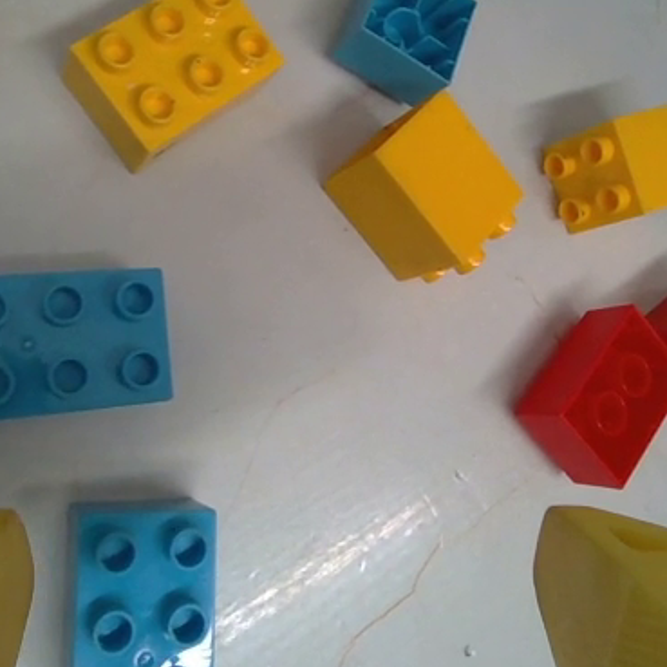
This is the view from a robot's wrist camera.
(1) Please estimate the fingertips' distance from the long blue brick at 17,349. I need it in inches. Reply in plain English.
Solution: It measures 3.3 inches.
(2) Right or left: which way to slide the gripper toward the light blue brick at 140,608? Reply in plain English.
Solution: Hmm, left.
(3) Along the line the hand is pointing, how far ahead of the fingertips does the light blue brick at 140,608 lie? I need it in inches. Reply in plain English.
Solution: About 1.6 inches, forward only.
